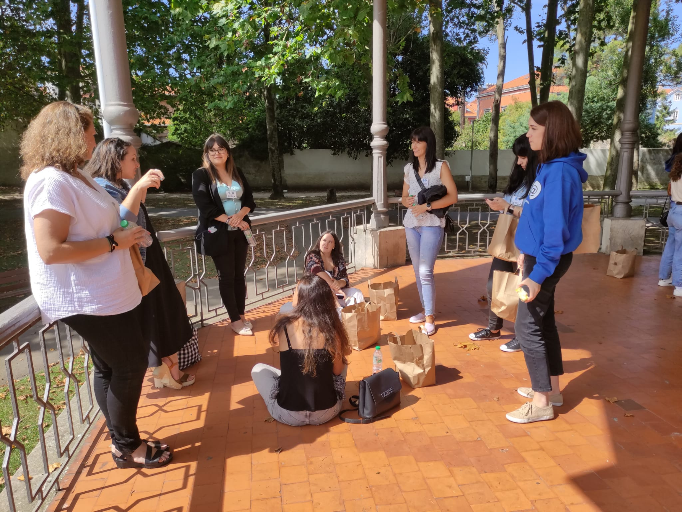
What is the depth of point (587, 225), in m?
3.24
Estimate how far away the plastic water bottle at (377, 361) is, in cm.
379.7
